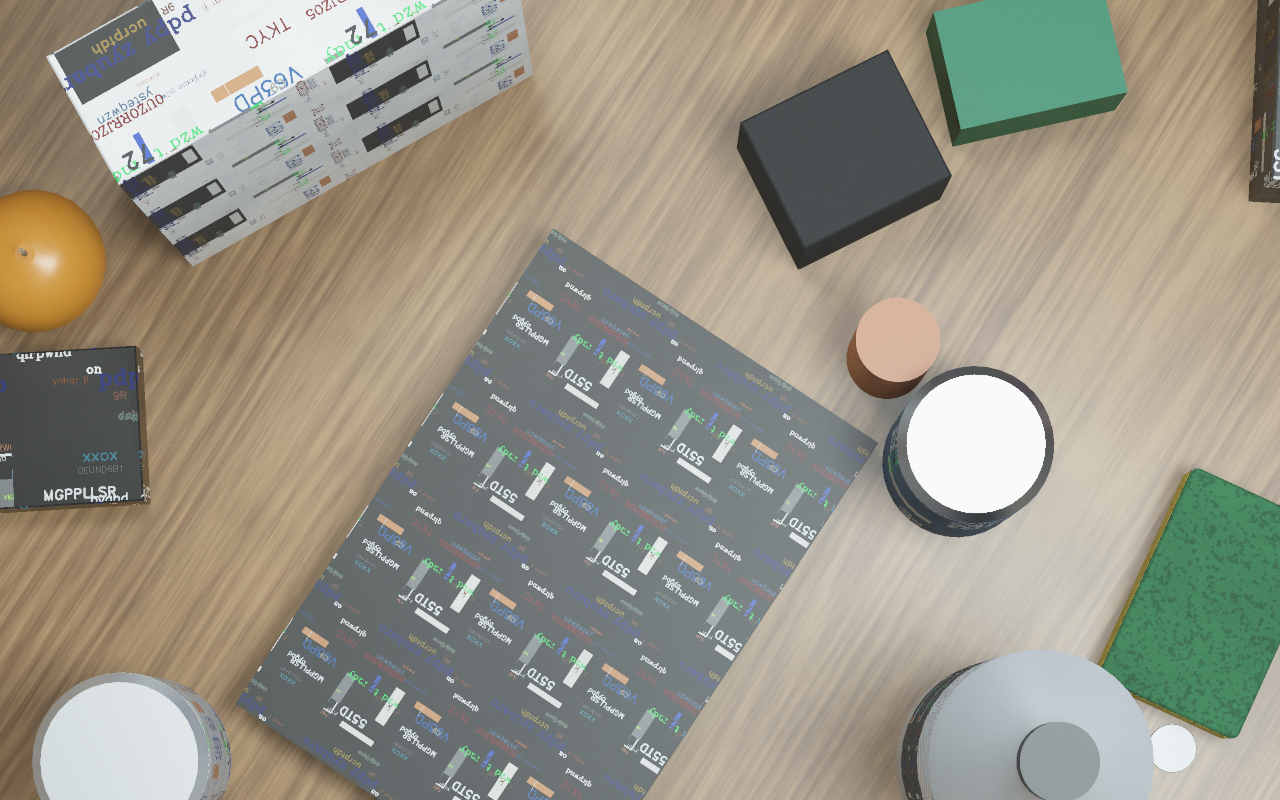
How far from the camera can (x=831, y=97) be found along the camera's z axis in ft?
6.295

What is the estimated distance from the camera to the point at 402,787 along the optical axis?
76.54 inches

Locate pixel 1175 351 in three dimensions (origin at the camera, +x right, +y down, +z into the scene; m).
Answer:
(0.239, -0.022, 1.992)

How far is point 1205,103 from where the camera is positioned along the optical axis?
200.1 centimetres

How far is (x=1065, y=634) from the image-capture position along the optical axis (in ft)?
6.502

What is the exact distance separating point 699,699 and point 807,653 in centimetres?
6.2

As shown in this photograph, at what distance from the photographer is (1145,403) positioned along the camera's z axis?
6.530ft

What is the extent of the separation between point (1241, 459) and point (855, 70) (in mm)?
252

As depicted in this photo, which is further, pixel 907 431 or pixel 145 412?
pixel 145 412

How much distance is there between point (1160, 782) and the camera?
1977 millimetres

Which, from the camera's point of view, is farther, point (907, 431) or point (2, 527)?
point (2, 527)

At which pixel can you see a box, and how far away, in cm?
(842, 159), 191.6 cm

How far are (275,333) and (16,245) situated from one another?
0.126m

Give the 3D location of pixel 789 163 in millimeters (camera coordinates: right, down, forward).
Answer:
(64, -101, 1916)

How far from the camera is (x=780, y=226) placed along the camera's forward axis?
6.476 ft

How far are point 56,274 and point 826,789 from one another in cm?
40.7

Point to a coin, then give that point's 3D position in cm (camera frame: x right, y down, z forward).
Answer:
(1173, 748), at (23.6, 15.4, 197.6)

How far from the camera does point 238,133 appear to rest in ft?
5.737
